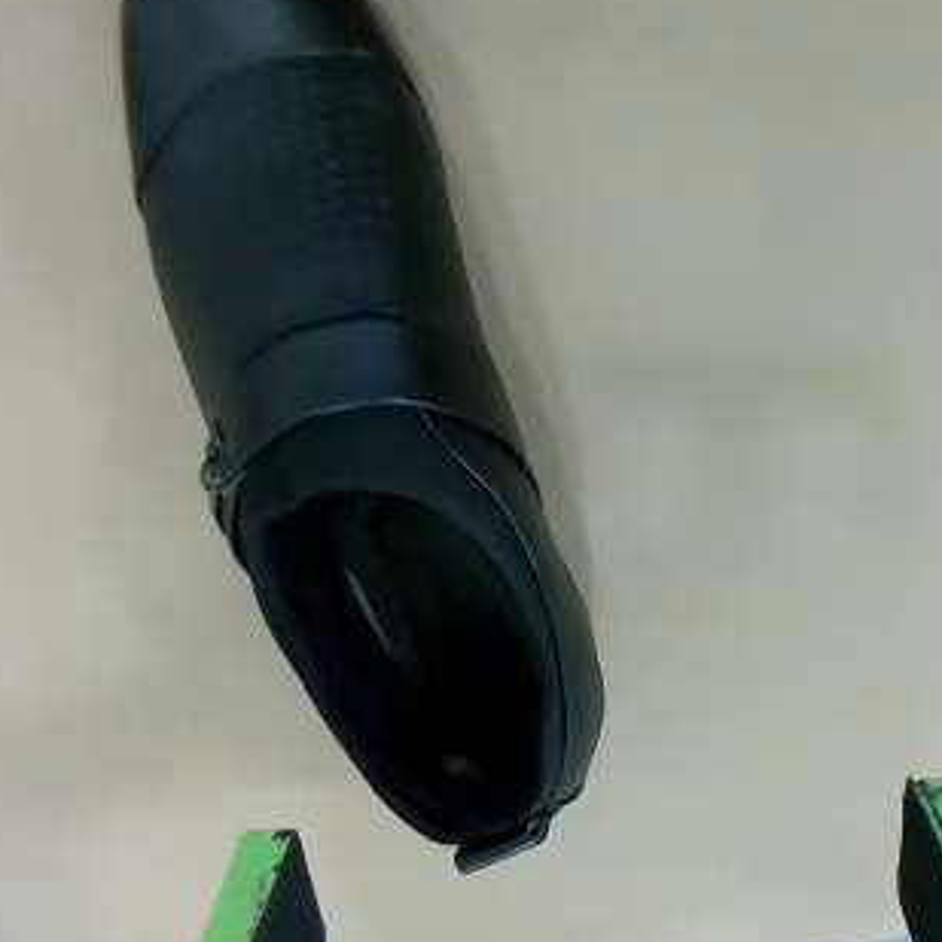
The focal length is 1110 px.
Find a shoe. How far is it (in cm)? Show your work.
Pixel: (467, 663)
Opposite edges: (207, 412), (477, 326)
Apparent span = √((477 − 207)² + (412 − 326)²) = 283 px
Real span ≈ 6.9 cm
Depth = focal length × real span ÷ apparent span = 1110 × 6.9 ÷ 283 = 27.1 cm
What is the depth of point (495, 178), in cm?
30.9
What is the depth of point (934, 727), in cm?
36.6
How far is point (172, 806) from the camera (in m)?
0.368
